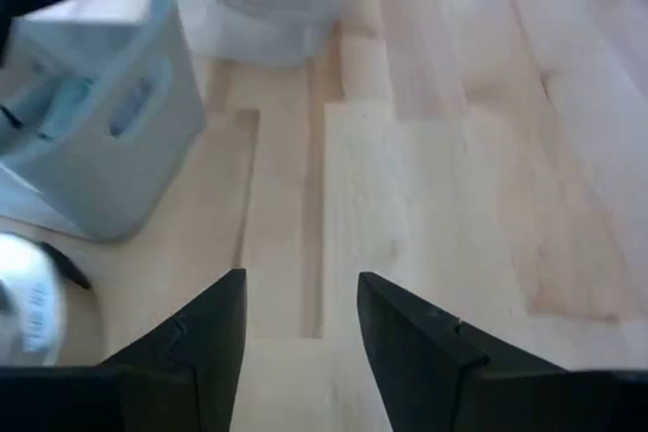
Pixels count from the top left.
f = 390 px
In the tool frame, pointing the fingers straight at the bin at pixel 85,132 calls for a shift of 9 cm to the left and 3 cm up.
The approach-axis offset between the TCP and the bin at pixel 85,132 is 7 cm.
